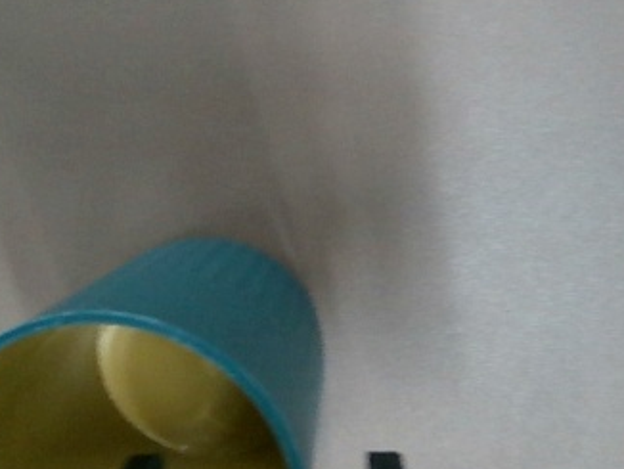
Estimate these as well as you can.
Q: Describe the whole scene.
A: A cup with a blue outside and a yellow inside is at the lower left, against a plain greyish surface with soft shadows. Two small dark tips poke in at the bottom edge, probably parts of the gripper. The rest of the surface is empty.
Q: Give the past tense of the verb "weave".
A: Wove
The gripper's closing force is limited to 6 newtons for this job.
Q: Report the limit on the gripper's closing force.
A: The closing force is limited to 6 newtons.
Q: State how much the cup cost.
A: Can't tell from the photo.
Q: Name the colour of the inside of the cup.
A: The inside of the cup is yellow.
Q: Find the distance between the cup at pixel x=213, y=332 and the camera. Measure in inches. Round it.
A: 6 inches.
